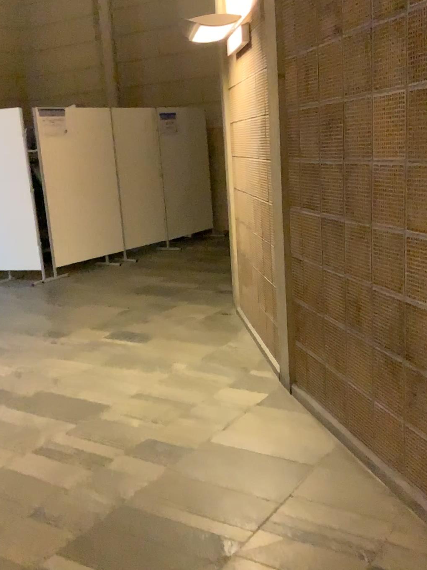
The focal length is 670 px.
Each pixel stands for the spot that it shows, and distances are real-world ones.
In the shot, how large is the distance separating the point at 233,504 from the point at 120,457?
0.72 m

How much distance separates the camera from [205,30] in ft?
14.8

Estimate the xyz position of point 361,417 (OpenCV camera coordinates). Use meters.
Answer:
(0.67, 0.60, 3.01)

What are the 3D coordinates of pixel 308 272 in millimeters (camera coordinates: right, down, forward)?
(488, -64, 3430)

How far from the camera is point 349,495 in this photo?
8.93 feet

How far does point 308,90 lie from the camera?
3128mm

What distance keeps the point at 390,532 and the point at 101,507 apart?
1164 millimetres

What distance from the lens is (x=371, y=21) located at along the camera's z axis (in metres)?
2.51

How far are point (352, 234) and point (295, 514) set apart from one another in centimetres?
118

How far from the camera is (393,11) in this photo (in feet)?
7.72

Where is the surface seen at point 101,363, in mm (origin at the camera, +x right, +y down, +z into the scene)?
(-779, 547, 4630)

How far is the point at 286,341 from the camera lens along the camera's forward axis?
3.89 metres

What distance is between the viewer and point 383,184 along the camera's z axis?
2.56 meters

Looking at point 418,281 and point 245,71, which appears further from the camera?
point 245,71

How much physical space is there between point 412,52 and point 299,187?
1.19m

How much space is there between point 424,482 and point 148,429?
1508mm

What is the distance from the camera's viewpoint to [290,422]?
3.47m

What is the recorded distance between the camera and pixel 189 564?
7.71 ft

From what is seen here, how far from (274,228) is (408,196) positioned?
1606mm
